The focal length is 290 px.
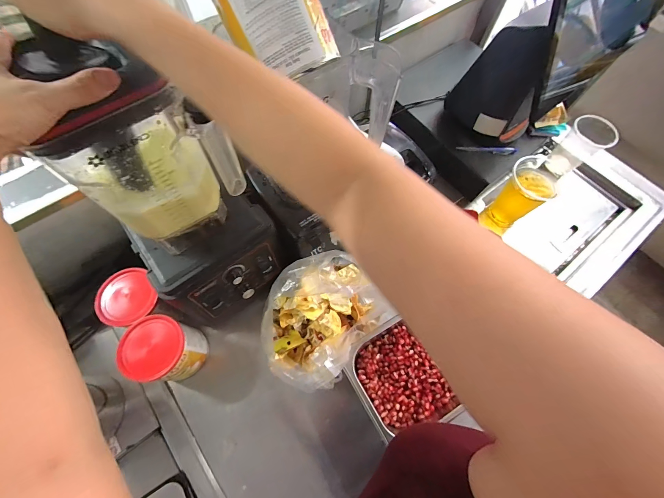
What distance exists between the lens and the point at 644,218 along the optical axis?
723 mm

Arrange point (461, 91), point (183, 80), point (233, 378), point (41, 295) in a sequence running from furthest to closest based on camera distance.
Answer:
point (461, 91), point (233, 378), point (183, 80), point (41, 295)

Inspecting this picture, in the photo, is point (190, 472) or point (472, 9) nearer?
point (190, 472)

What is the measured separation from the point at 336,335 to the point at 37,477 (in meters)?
0.385

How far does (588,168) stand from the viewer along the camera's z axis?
767 millimetres

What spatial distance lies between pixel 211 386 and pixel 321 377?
0.870ft

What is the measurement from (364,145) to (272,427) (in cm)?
53.2

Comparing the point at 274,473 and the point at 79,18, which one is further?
the point at 274,473

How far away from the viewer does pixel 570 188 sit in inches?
30.93

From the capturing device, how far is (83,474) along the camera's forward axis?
146 mm

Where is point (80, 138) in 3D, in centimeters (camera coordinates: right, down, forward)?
(-20.9, -9.2, 23.9)

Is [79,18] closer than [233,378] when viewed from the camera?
Yes

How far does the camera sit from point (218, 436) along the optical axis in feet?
1.679

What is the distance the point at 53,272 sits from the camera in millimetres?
528

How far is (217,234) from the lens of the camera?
0.461m

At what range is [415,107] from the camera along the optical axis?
2.335ft

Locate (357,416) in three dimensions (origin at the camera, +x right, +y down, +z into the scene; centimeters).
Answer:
(4.5, 29.6, 50.8)

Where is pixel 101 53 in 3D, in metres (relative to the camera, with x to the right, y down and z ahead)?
(-0.208, -0.176, 0.259)

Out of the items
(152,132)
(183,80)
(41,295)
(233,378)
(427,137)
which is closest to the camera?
(41,295)

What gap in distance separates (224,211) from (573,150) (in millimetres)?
889

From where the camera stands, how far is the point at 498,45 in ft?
1.792

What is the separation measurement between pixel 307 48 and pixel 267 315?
38.3 cm

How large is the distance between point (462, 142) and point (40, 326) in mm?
749
